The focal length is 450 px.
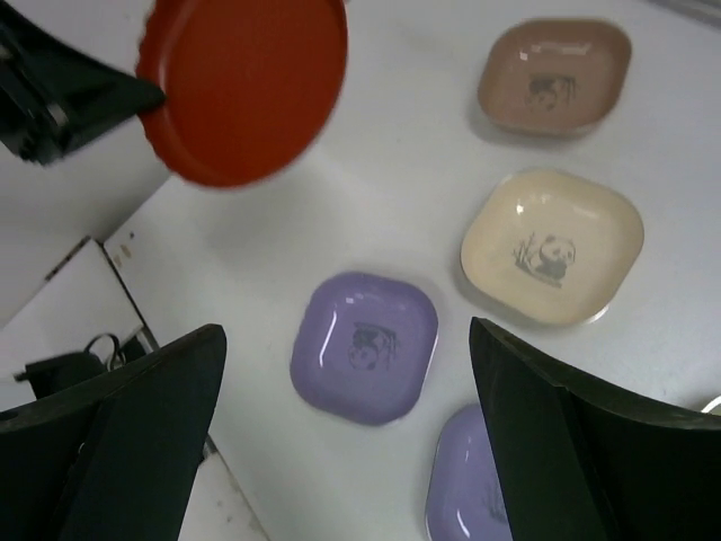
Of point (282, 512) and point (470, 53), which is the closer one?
point (282, 512)

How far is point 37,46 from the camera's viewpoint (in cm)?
27.3

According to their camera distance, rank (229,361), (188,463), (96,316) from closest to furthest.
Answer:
1. (188,463)
2. (229,361)
3. (96,316)

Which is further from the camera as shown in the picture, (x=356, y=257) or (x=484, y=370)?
(x=356, y=257)

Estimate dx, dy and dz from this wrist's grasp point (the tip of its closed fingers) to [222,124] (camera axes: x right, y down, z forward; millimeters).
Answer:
(-94, -125, 165)

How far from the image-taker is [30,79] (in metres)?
0.26

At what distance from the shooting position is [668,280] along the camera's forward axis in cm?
39.6

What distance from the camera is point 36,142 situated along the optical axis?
0.28 m

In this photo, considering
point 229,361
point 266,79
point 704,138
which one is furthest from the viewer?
point 229,361

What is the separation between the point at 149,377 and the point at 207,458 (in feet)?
1.50

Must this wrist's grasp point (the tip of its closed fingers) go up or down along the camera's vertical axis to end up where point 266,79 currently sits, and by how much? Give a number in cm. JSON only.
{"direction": "up", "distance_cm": 15.2}

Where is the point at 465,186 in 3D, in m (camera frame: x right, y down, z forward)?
(0.114, -0.097, 0.493)

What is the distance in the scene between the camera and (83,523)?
0.07 m

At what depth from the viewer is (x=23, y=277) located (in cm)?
65.7

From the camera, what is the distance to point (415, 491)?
41.2cm

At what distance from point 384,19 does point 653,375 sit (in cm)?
54.7

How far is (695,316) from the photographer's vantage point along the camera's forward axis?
0.38 m

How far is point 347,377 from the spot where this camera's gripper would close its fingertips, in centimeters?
33.0

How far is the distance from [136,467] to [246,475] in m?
0.43

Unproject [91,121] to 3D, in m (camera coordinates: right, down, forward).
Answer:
(-0.175, -0.099, 0.285)

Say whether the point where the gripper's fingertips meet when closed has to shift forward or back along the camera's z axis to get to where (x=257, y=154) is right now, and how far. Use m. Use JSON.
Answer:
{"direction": "forward", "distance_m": 0.153}

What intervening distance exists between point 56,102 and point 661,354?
48.8 cm

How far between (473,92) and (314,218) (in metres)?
0.24

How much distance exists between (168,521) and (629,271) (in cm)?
39.9

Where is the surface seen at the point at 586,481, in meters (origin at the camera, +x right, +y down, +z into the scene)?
(0.037, 0.034, 0.073)

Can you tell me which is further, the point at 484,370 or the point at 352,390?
the point at 352,390

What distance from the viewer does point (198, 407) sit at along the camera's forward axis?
0.12m
